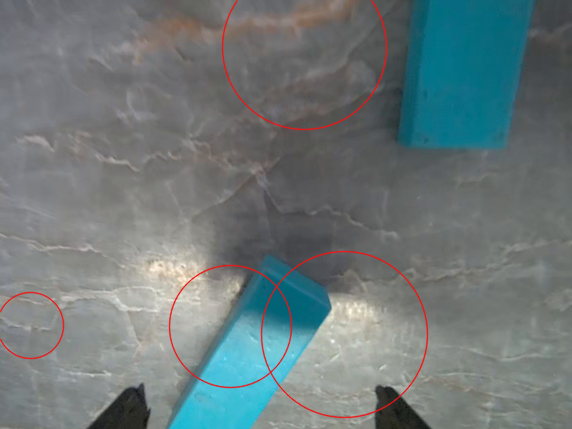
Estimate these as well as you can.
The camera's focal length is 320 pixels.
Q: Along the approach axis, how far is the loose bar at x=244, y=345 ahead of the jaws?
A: Around 2.6 centimeters.
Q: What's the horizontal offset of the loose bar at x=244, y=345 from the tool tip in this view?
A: Left: 0.4 centimeters.
